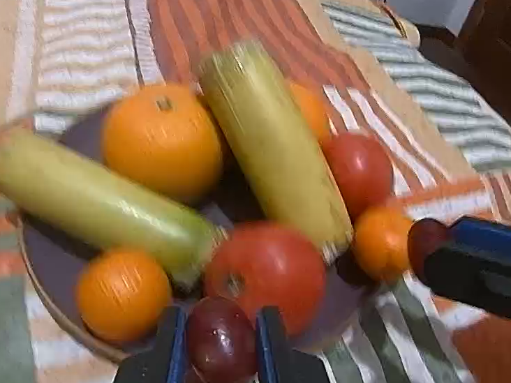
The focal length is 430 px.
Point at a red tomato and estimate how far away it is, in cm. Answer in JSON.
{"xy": [267, 262], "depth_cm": 15.5}
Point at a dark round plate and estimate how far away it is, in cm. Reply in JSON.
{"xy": [54, 256], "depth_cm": 18.8}
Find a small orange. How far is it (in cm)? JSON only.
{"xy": [123, 291], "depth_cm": 15.3}
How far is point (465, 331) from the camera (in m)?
0.193
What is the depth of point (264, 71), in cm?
18.9
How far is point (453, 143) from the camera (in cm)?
30.8
